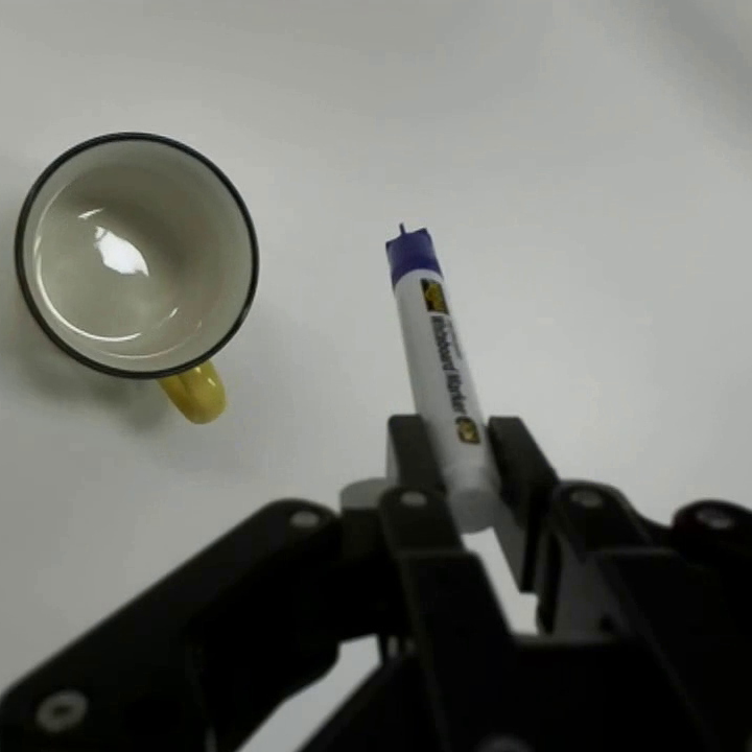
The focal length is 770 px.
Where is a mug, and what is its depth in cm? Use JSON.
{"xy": [138, 304], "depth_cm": 37.2}
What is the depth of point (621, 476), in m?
0.53
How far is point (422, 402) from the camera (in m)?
0.17
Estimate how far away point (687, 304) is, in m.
0.55
